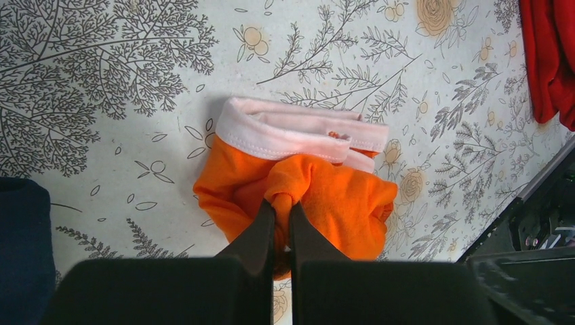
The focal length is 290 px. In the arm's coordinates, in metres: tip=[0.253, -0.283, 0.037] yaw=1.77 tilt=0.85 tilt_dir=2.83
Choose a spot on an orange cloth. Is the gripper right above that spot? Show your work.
Orange cloth: pixel (346, 198)
Going straight down, the gripper lands at: (259, 189)
Offset right in the picture ≈ 0.024 m
Offset up in the picture ≈ 0.004 m
Picture right, in the arm's axes = (cos(yaw), sin(yaw)) = (cos(1.77), sin(1.77)) = (-0.198, 0.980)
Picture up, in the arm's axes = (-sin(yaw), cos(yaw)) = (-0.980, -0.198)
Move = offset right * picture right + offset up * picture up = 0.024 * (-0.198, 0.980) + 0.004 * (-0.980, -0.198) = (-0.009, 0.023) m
New position = tip + move = (0.253, -0.283) + (-0.009, 0.023) = (0.244, -0.260) m
Distance to move = sqrt((-0.009)^2 + 0.023^2) = 0.025 m
Lined up (within 0.02 m)? 0.025 >= 0.02, so no
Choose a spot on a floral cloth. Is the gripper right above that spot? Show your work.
Floral cloth: pixel (125, 69)
Going straight down, the gripper lands at: (259, 189)
Offset right in the picture ≈ -0.068 m
Offset up in the picture ≈ 0.065 m
Picture right, in the arm's axes = (cos(yaw), sin(yaw)) = (cos(1.77), sin(1.77)) = (-0.198, 0.980)
Picture up, in the arm's axes = (-sin(yaw), cos(yaw)) = (-0.980, -0.198)
Move = offset right * picture right + offset up * picture up = -0.068 * (-0.198, 0.980) + 0.065 * (-0.980, -0.198) = (-0.050, -0.080) m
New position = tip + move = (0.253, -0.283) + (-0.050, -0.080) = (0.203, -0.363) m
Distance to move = sqrt((-0.050)^2 + (-0.080)^2) = 0.094 m
Lined up (within 0.02 m)? 0.094 >= 0.02, so no
